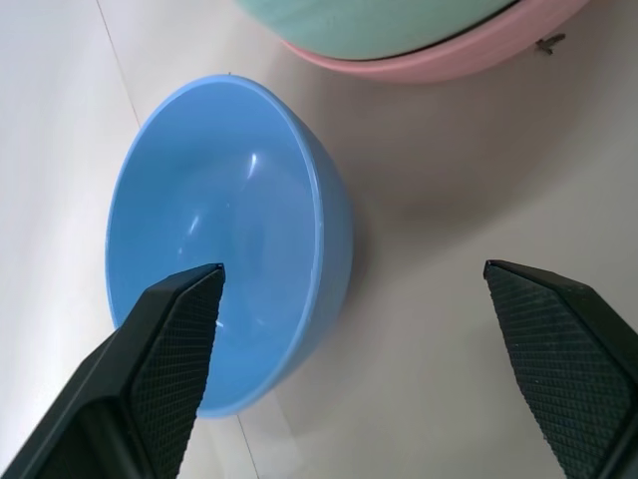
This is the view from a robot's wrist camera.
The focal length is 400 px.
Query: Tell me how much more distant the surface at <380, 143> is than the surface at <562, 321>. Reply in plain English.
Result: Something like 102 mm.
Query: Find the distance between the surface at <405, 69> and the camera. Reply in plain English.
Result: Roughly 121 mm from the viewpoint.
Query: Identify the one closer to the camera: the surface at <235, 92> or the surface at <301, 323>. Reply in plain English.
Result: Should be the surface at <301, 323>.
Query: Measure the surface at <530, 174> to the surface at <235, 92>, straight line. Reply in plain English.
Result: It comes to 115 mm.
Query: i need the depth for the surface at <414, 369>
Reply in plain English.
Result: The camera is 156 mm from the surface at <414, 369>.
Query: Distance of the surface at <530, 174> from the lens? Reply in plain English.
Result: Somewhere near 139 mm.
